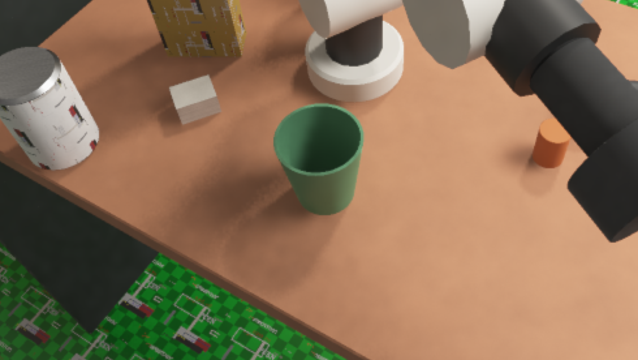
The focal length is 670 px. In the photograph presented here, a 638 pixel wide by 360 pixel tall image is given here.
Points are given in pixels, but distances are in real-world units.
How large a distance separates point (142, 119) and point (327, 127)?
0.225 meters

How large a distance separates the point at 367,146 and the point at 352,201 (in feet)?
0.223

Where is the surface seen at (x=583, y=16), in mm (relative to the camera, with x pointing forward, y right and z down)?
(374, 153, -94)

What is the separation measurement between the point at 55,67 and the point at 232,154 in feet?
0.610

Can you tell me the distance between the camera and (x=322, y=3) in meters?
0.611

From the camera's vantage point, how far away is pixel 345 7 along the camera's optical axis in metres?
0.613

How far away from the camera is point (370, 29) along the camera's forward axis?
0.663 meters

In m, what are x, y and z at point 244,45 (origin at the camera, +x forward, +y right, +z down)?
(0.780, -0.087, -0.158)

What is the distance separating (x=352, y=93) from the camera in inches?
27.58

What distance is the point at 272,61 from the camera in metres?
0.762

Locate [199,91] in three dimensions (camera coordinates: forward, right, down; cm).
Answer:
(71.0, -12.6, -9.4)

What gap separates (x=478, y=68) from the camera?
72.9 cm

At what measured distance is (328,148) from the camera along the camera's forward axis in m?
0.645

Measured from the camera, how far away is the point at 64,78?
0.638 m

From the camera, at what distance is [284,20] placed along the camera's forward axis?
0.800 m
